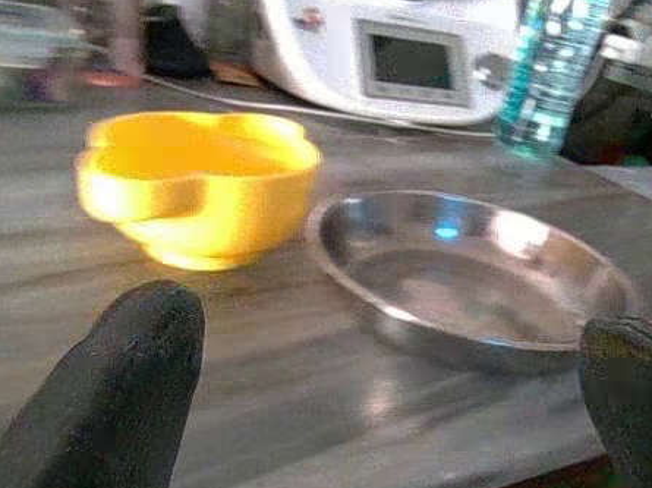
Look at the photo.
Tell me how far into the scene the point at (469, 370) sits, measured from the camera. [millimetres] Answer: 254 mm
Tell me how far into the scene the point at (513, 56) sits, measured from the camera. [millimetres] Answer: 666 mm
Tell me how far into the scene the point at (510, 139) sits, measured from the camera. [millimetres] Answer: 625 mm
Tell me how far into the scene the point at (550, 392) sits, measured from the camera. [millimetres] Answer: 251 mm
